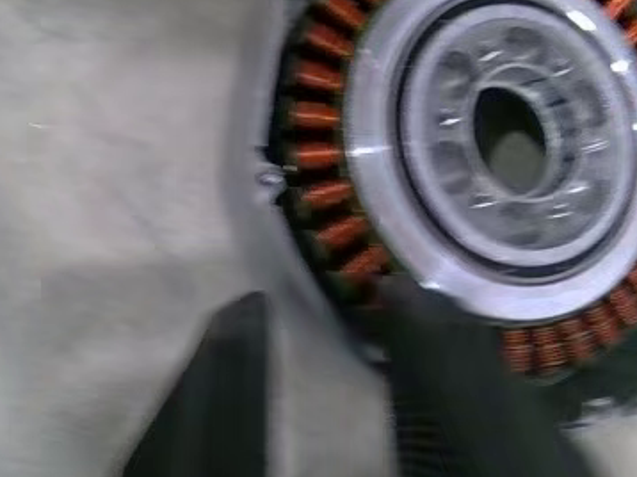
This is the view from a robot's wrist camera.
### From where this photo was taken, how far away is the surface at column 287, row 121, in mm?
109

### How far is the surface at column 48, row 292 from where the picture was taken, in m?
0.109

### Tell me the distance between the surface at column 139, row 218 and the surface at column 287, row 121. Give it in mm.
31

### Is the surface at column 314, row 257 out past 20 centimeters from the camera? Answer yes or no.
no

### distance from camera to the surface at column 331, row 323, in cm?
10.9

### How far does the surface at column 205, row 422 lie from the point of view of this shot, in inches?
2.7

